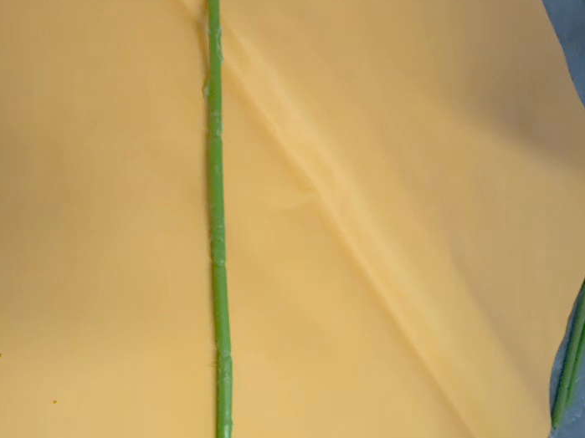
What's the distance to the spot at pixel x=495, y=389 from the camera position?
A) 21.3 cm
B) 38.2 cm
B)

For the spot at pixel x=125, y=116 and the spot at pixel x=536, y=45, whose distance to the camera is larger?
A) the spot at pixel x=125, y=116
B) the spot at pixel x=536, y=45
B)

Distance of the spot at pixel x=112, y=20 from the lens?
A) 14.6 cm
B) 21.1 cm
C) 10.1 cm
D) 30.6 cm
B)

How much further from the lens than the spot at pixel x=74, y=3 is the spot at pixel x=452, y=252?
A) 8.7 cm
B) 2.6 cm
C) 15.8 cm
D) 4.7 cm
C)

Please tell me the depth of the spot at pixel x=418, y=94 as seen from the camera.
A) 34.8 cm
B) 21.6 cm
A)

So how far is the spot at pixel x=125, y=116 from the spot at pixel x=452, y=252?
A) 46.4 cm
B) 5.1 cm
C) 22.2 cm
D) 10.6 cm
C)

